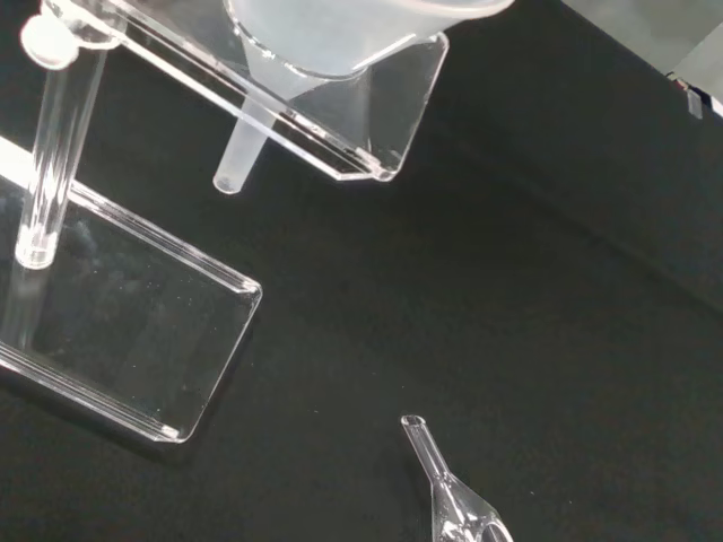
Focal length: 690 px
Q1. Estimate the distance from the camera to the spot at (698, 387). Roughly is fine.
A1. 51 cm.

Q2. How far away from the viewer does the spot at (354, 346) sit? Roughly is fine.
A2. Approximately 38 cm.

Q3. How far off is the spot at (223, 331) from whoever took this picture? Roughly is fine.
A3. Around 34 cm.

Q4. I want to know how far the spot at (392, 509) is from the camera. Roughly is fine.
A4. About 34 cm.

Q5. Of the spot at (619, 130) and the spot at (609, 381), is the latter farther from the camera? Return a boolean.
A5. false

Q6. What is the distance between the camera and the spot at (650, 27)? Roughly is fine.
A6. The camera is 115 cm from the spot at (650, 27).

